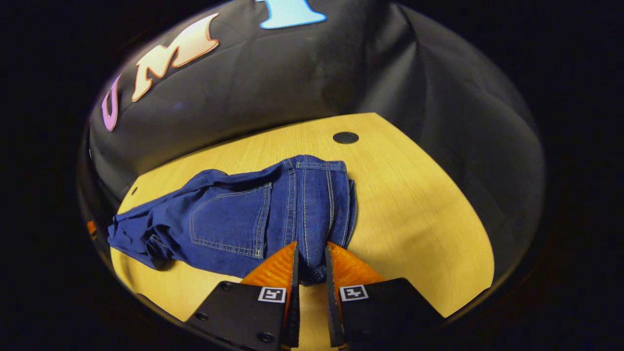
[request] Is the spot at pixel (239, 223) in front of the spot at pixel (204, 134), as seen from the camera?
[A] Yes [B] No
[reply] A
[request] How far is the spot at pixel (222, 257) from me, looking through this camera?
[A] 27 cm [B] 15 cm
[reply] B
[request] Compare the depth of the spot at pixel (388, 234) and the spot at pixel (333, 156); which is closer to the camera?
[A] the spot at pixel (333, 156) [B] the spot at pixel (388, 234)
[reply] B
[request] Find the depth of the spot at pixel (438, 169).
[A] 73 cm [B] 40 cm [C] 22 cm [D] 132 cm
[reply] C
